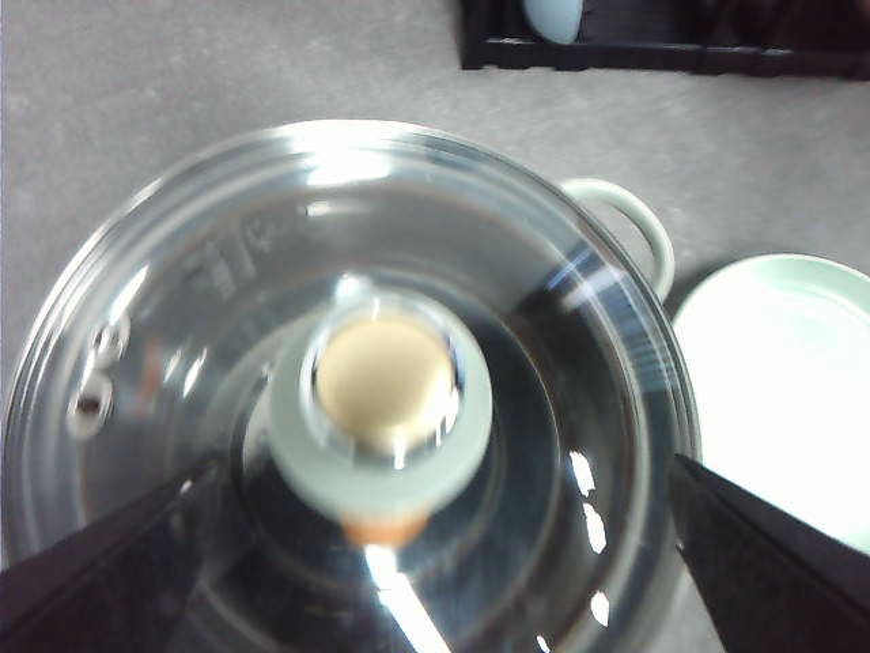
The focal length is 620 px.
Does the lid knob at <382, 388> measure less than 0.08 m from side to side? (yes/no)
Yes.

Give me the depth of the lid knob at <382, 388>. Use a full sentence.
In this image, the depth of the lid knob at <382, 388> is roughly 17 cm.

